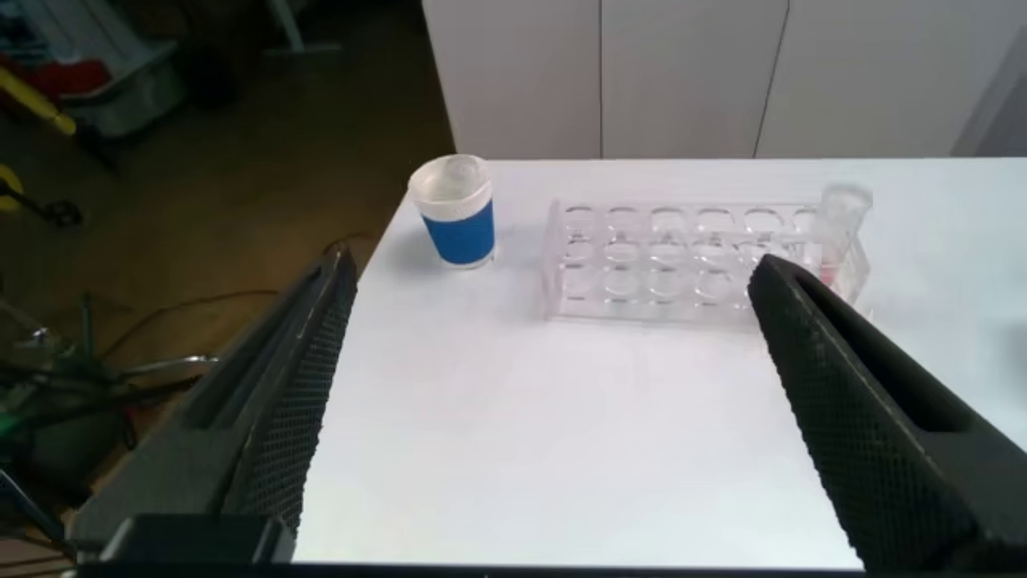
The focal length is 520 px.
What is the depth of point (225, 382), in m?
0.080
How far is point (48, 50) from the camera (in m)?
2.727
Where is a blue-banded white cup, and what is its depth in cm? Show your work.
Pixel: (451, 183)
Edges: (440, 157), (476, 265)
Span in the image = √((476 − 440)² + (265 − 157)²) = 114 px
Physical span ≈ 10.9 cm
Distance = focal length × physical span ÷ span in the image = 520 × 10.9 ÷ 114 = 49.7 cm
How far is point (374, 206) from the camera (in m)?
1.964
